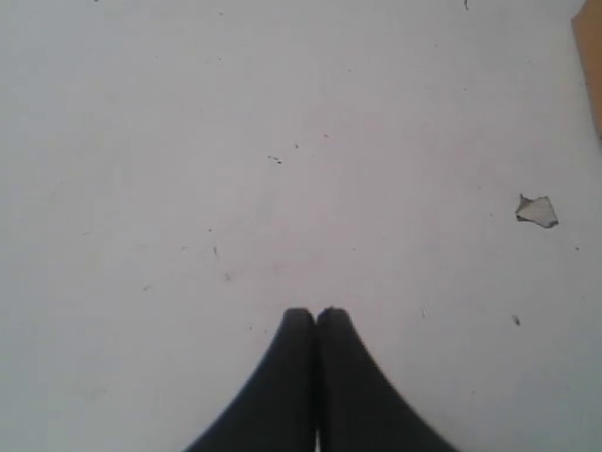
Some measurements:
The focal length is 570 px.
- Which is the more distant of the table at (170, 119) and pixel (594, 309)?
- The table at (170, 119).
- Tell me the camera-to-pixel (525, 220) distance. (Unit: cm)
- 31.0 centimetres.
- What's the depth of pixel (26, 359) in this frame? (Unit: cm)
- 24.8 centimetres.
